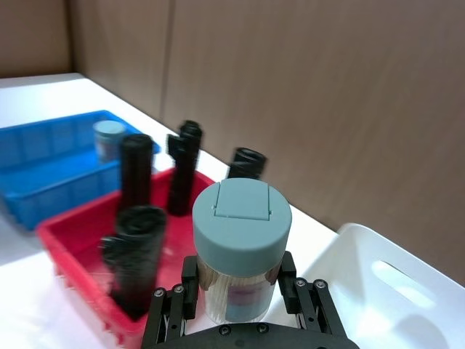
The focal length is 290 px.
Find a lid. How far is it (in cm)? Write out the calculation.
Location: (241, 214)
Edge pixels: (241, 178), (241, 276)
Span in pixels = 276 − 178 = 98 px
True span ≈ 4.7 cm
Distance from the camera = focal length × true span / span in pixels = 290 × 4.7 / 98 = 13.9 cm
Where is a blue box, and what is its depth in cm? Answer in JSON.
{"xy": [52, 174], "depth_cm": 49.7}
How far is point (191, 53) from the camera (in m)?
0.605
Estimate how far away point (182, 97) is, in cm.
66.7
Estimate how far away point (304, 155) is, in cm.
53.4
